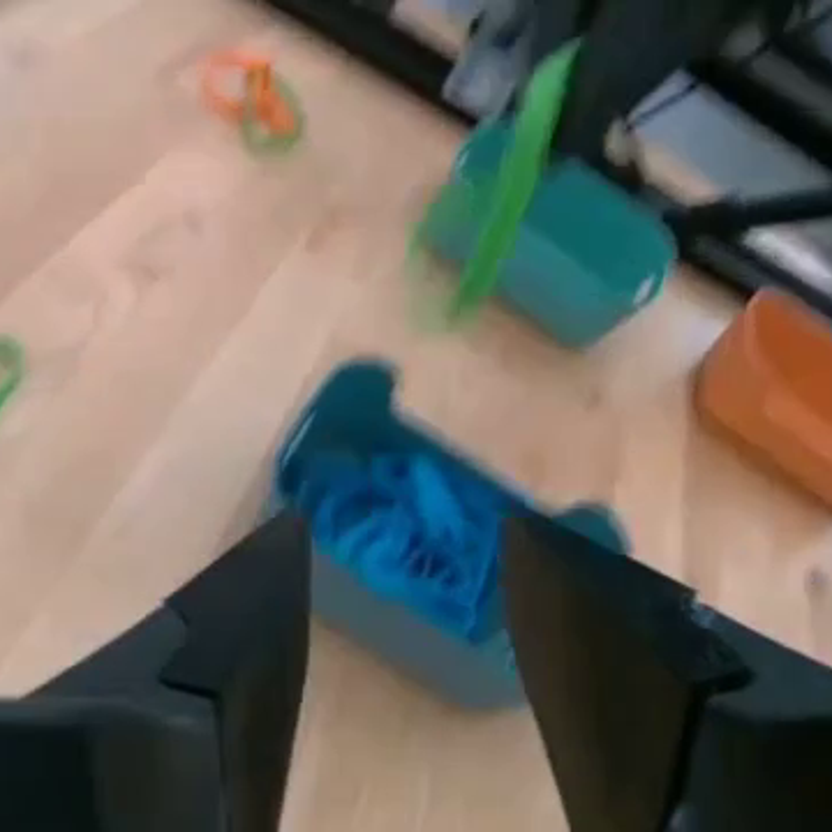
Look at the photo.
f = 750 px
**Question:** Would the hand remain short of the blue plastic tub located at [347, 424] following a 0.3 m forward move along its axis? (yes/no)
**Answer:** No.

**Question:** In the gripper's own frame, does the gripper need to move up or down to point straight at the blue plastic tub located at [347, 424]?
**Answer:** Down.

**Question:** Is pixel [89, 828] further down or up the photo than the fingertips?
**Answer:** Down.

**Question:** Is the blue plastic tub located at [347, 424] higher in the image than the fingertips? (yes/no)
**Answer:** Yes.

